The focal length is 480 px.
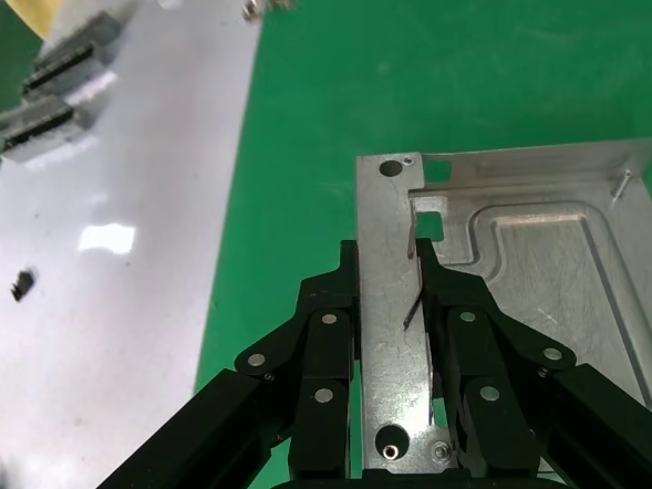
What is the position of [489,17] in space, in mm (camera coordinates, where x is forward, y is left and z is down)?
(261, -91, -126)

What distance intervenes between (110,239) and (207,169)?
115 mm

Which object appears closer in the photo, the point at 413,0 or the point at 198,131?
the point at 413,0

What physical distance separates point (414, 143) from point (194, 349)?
9.13 inches

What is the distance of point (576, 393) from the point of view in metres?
0.09

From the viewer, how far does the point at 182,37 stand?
507 millimetres

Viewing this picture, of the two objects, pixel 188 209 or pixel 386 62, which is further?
pixel 188 209

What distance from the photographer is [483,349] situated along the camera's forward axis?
104 mm

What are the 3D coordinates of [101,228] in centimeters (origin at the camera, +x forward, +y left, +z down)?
(46.1, 20.9, -1.5)

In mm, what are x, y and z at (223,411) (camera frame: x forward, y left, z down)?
(94, 20, 32)

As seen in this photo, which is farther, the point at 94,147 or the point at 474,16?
the point at 94,147

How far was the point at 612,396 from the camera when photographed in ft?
0.30

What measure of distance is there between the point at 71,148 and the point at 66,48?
0.13m

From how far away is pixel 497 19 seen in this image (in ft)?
0.85

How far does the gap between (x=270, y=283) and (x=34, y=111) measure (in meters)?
0.44

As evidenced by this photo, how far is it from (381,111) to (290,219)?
3.10 inches

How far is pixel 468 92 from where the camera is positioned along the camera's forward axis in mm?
251

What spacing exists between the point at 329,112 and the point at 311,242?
0.267 feet

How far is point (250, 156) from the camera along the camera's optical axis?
0.29 m

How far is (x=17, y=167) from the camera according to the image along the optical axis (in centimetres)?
55.5

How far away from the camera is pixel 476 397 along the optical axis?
9.2 cm
